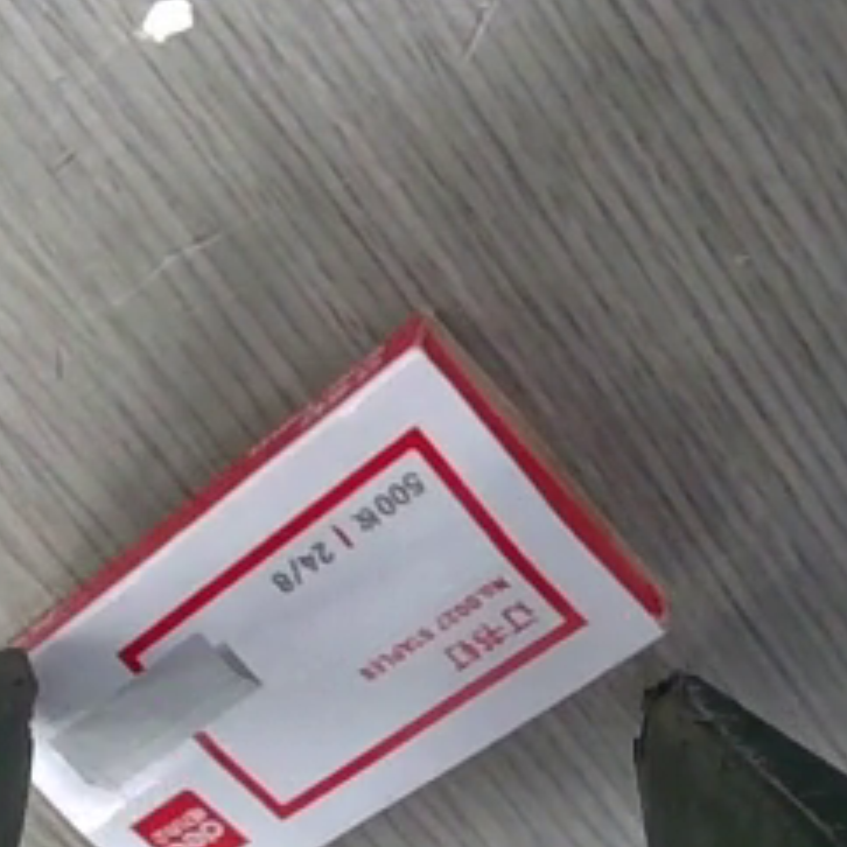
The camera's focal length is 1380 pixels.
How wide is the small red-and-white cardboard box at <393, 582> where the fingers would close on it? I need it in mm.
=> ~40 millimetres
